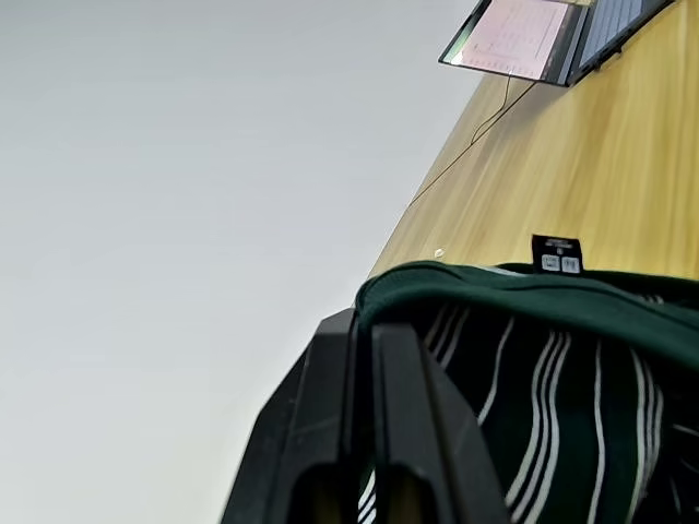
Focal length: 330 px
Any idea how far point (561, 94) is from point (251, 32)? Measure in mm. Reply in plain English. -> Taking depth into account, point (561, 94) and point (251, 32) are 722 mm apart.
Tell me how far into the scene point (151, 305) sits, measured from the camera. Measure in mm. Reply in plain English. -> The z-distance from the camera to point (151, 305) is 705 mm.
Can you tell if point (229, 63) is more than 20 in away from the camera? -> Yes
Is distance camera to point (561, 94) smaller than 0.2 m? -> No
